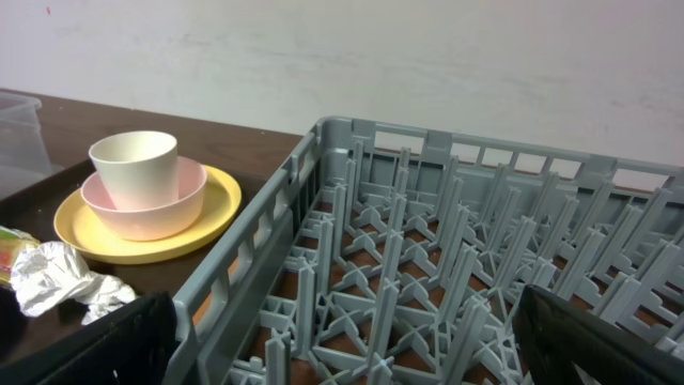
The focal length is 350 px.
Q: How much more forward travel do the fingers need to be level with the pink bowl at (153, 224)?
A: Roughly 21.5 cm
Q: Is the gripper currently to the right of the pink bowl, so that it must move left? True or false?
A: True
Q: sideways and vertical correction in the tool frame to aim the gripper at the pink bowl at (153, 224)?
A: Left 17.9 cm, down 9.5 cm
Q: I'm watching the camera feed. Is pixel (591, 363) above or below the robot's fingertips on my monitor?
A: Below
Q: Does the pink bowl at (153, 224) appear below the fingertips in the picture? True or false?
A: False
